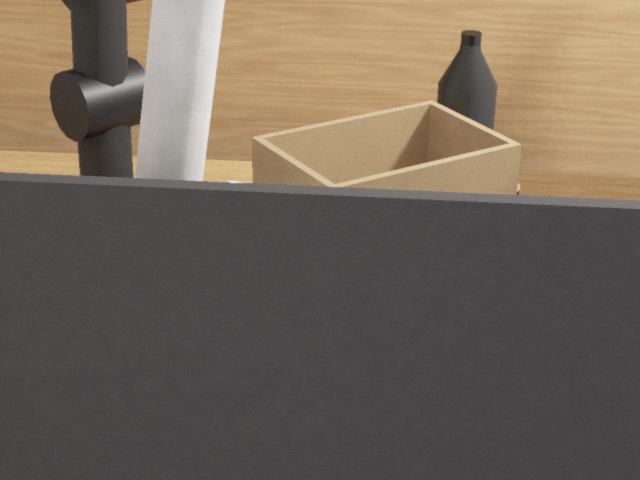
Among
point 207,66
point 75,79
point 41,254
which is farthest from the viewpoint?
point 75,79

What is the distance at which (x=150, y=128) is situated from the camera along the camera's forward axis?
133.4cm

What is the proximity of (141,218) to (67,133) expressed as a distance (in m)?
0.723

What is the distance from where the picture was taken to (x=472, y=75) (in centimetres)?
180.9

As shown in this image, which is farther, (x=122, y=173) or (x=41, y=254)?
(x=122, y=173)

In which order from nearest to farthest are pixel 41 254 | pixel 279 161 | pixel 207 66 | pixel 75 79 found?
1. pixel 41 254
2. pixel 207 66
3. pixel 279 161
4. pixel 75 79

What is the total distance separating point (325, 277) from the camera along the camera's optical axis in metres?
1.219

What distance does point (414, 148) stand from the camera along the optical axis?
181.9cm

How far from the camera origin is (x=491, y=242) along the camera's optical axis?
1189 millimetres

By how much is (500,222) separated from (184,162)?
1.193 feet

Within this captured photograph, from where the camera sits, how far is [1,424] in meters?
1.323

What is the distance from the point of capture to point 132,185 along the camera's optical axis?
3.912ft

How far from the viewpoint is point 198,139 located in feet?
4.409

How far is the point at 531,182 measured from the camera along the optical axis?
2110 millimetres

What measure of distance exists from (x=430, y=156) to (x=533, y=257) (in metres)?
0.655

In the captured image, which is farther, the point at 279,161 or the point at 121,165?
the point at 121,165

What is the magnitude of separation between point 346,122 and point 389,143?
88 millimetres

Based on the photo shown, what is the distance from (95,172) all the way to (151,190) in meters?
0.736

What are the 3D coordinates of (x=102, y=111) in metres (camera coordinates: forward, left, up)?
(1.835, 0.320, 0.189)

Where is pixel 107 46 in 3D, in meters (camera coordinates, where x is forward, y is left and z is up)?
(1.815, 0.310, 0.282)

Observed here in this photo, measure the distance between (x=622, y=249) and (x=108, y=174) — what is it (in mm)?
951

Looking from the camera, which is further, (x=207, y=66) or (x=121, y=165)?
(x=121, y=165)

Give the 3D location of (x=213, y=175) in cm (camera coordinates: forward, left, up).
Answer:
(211.4, 18.1, 10.9)
